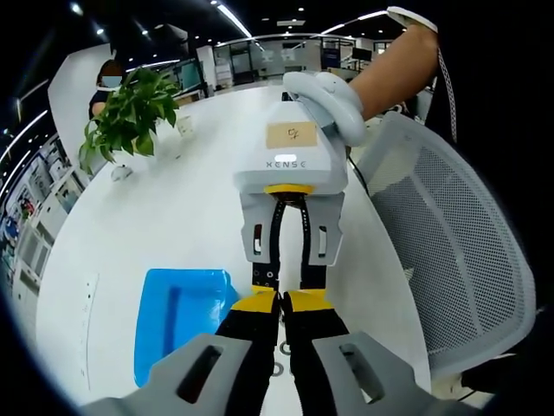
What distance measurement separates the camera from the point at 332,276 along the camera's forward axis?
0.728ft

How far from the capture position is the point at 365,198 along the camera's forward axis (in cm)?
31.3

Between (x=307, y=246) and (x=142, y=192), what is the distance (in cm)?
48.4

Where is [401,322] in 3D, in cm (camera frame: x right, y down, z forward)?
(15.2, 14.4, 16.0)

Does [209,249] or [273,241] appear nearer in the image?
[273,241]

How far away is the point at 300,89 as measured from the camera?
0.089 meters

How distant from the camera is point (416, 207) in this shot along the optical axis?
0.826 ft

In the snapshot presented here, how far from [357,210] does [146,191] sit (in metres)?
0.516

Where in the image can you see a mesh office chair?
(450, 251)

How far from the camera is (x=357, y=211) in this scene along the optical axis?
294mm

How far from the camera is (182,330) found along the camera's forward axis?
174 mm

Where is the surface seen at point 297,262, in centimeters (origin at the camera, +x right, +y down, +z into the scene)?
(2.3, 7.3, 24.3)

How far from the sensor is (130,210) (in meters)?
0.358

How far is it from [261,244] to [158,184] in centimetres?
42.2

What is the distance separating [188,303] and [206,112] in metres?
1.040

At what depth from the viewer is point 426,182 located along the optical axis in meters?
0.232

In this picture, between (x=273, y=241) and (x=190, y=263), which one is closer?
(x=273, y=241)

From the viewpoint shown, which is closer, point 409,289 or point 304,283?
point 304,283
